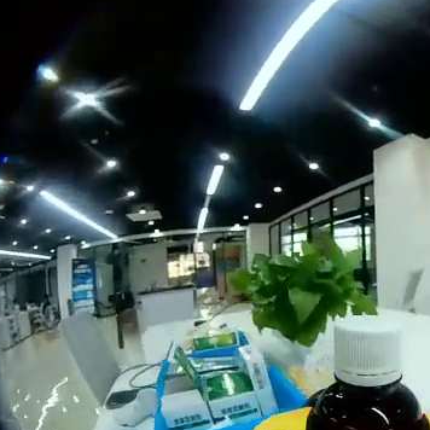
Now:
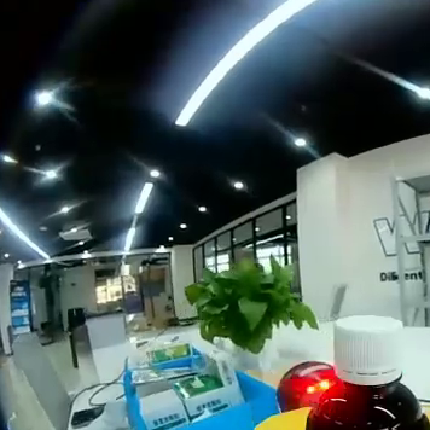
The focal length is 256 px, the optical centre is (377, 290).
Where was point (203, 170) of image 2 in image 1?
[275, 152]
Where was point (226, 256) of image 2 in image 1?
[303, 235]
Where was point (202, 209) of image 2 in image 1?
[277, 189]
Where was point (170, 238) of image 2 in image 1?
[246, 217]
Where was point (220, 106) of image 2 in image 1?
[285, 90]
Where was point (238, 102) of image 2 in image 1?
[303, 84]
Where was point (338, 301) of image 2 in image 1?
[412, 287]
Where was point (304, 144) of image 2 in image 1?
[379, 125]
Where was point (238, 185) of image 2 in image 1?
[313, 166]
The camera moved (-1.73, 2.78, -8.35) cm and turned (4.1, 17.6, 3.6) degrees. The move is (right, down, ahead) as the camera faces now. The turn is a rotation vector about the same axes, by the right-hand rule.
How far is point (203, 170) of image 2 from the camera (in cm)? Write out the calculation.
Same point in image 1: (275, 152)
Lens distortion: too large to triangulate
Depth ~ 289.5 cm
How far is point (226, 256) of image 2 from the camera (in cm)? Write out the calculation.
Same point in image 1: (303, 235)
Lens distortion: too large to triangulate
Depth ~ 537.4 cm
